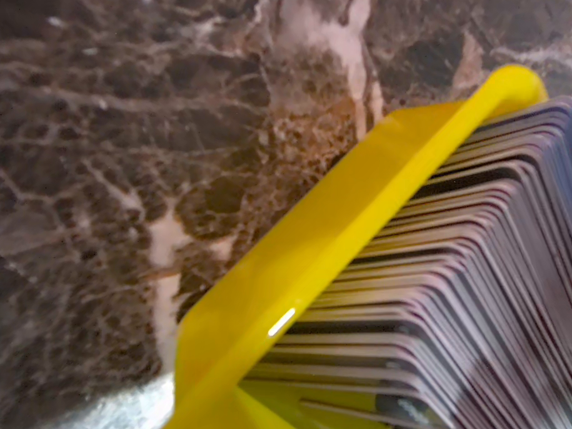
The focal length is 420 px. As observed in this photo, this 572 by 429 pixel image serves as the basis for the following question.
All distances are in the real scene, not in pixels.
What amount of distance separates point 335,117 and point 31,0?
0.194 feet

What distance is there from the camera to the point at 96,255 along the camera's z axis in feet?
0.314

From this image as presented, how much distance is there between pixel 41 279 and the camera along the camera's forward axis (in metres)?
0.094

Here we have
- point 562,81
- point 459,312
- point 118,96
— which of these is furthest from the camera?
point 562,81

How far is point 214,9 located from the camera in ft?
0.297

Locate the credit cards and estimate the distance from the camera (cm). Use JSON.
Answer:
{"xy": [482, 274], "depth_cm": 6.9}

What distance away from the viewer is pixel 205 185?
0.099 meters

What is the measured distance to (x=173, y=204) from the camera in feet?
0.321

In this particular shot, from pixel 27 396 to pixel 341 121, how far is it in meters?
0.086

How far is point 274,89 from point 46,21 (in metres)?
0.040

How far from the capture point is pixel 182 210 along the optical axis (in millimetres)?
99

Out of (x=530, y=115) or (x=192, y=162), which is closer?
(x=530, y=115)

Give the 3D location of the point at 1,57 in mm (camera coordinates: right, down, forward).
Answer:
(-45, -24, 83)

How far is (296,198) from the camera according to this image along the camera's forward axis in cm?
10.7

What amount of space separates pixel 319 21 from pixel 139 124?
4.4 centimetres

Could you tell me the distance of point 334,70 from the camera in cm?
10.2

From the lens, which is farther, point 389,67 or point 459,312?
point 389,67

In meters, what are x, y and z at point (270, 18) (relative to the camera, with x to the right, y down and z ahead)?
(-0.002, -0.039, 0.094)
